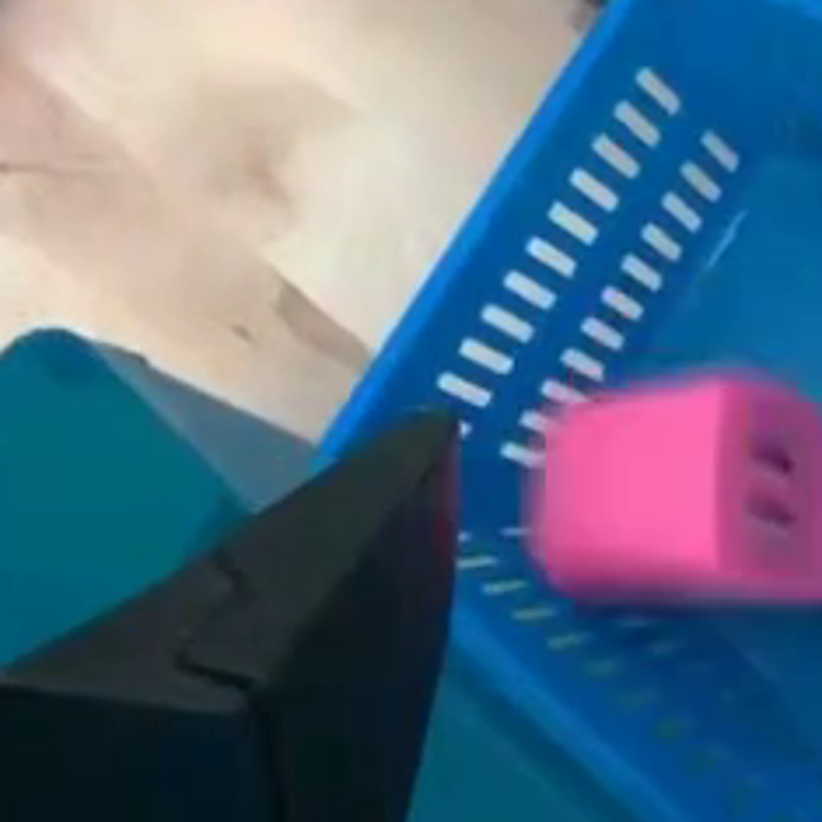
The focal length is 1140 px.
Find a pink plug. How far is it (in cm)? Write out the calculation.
Pixel: (687, 477)
Endpoints: (683, 379), (683, 599)
Size in pixels = 599 - 379 = 220 px
Physical size ≈ 3.3 cm
Distance from the camera = focal length · physical size / size in pixels = 1140 · 3.3 / 220 = 17.1 cm
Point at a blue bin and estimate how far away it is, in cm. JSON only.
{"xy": [802, 197], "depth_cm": 23.0}
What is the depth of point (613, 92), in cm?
19.8
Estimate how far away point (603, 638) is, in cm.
18.8
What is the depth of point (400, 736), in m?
0.09
